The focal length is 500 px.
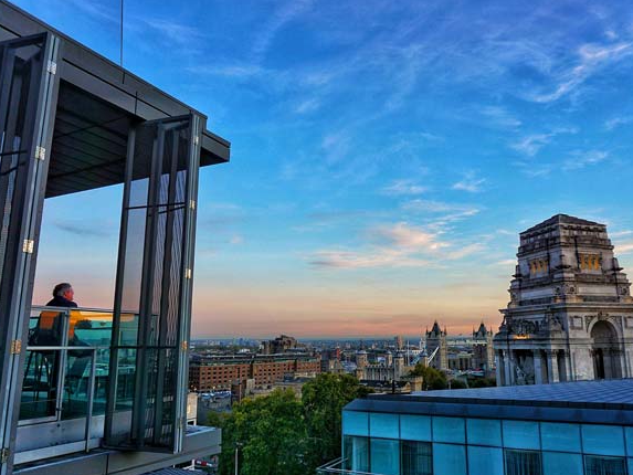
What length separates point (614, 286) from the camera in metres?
55.9

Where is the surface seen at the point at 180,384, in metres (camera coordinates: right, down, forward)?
(-2.16, 2.34, 7.87)

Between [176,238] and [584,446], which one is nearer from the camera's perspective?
[176,238]

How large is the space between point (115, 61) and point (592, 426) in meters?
19.7

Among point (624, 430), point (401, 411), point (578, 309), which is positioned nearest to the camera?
point (624, 430)

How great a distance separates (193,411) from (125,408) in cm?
4587

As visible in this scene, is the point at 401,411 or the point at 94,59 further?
the point at 401,411

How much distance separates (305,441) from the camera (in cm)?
3753

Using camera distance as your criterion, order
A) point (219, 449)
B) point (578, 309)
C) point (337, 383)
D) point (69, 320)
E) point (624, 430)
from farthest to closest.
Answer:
point (578, 309) → point (337, 383) → point (624, 430) → point (219, 449) → point (69, 320)

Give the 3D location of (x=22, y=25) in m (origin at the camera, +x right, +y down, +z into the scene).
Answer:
(-3.97, -2.86, 6.70)

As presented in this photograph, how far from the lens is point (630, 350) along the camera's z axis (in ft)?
178

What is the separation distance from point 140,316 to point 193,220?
180 centimetres

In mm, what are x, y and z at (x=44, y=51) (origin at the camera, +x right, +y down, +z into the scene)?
(-3559, -2437, 6497)

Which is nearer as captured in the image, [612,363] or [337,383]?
[337,383]

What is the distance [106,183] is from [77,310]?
4651 mm

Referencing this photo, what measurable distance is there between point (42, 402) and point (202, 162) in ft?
17.2

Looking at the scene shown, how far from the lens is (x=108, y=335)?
811 centimetres

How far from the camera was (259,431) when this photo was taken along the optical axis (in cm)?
3872

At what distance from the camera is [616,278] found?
56.0 m

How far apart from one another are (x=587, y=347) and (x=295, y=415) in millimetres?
33049

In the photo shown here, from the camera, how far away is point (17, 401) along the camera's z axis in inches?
229

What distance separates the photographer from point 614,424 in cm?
1807

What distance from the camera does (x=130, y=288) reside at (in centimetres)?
828
